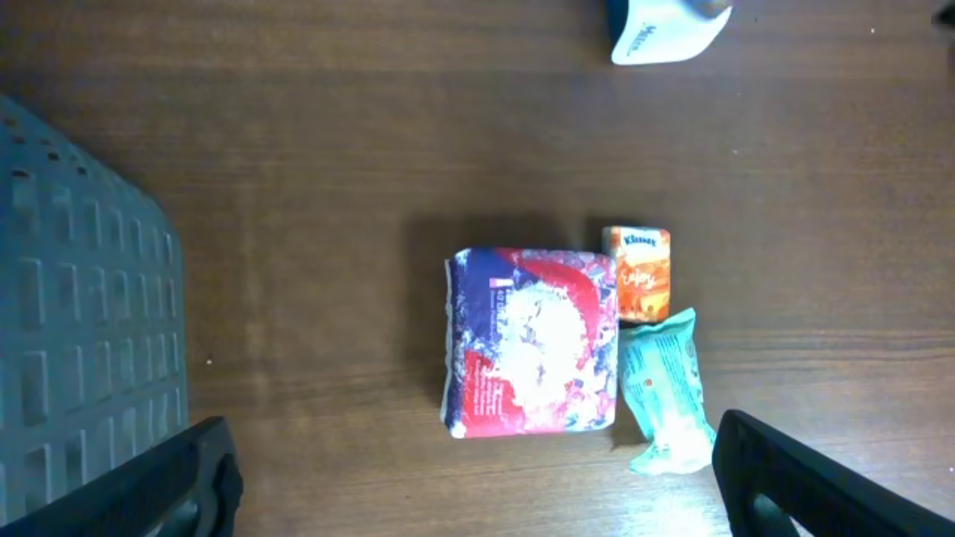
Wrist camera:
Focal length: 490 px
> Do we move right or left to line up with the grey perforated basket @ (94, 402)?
Left, as far as I can tell.
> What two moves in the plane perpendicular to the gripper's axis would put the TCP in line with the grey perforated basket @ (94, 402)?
It's 19 centimeters to the left and 9 centimeters down.
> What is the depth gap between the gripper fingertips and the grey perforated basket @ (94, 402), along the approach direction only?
I'd say 11 centimeters.
